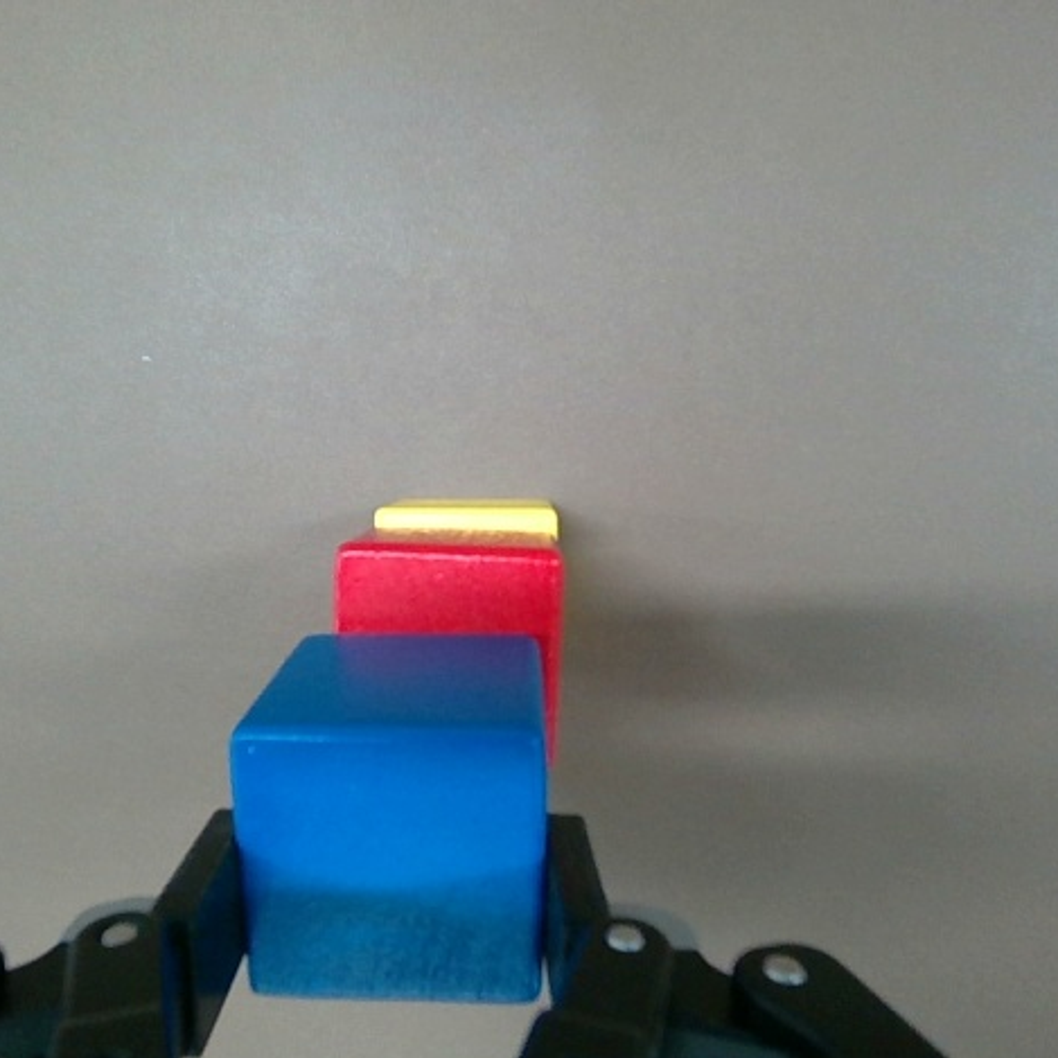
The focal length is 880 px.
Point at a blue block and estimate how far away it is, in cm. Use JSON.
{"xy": [389, 756], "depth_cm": 13.8}
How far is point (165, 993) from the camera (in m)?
0.106
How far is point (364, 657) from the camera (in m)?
0.174
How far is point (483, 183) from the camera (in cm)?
27.3
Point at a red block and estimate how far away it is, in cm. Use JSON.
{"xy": [479, 585], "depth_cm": 18.6}
